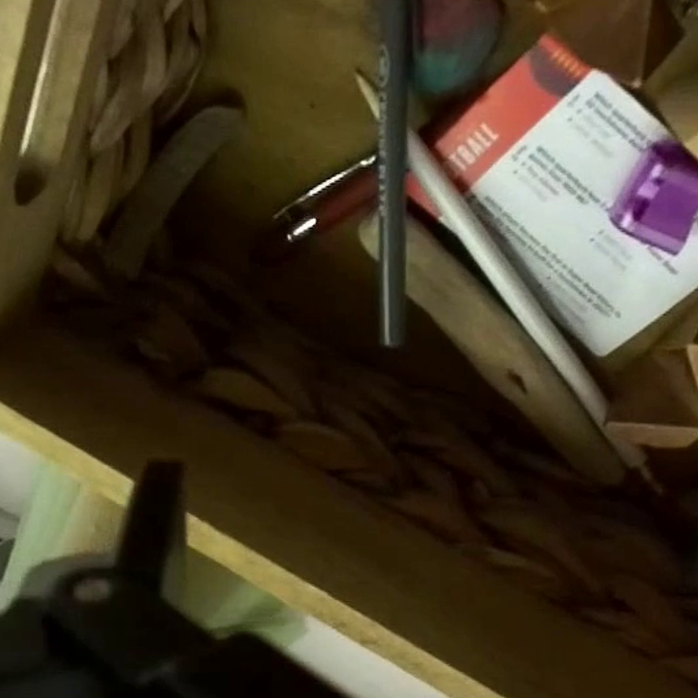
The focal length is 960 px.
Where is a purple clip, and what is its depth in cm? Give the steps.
Pixel: (673, 187)
Endpoints: (632, 175), (695, 216)
Size in pixels = √((695 - 632)² + (216 - 175)²) = 75 px
Actual size ≈ 2.1 cm
Distance = focal length × actual size / size in pixels = 960 × 2.1 / 75 = 26.9 cm
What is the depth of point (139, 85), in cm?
27.5
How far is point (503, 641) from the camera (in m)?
0.266
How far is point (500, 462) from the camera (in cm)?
31.9
